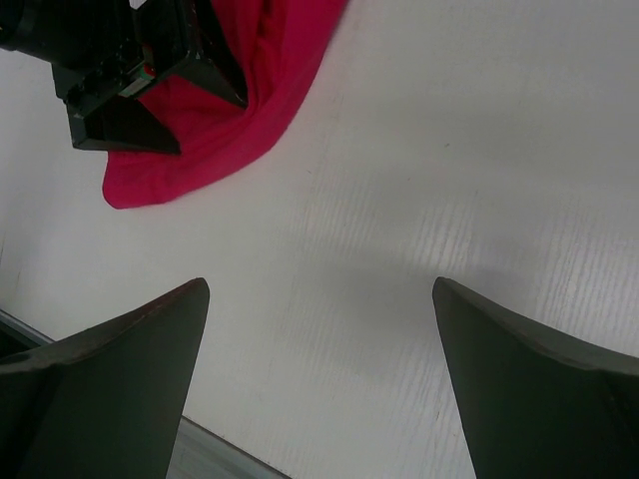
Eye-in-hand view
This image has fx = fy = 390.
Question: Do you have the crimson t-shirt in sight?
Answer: yes

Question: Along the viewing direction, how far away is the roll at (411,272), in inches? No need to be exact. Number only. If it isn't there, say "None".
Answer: None

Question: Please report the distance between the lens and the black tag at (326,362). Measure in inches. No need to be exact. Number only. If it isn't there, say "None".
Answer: None

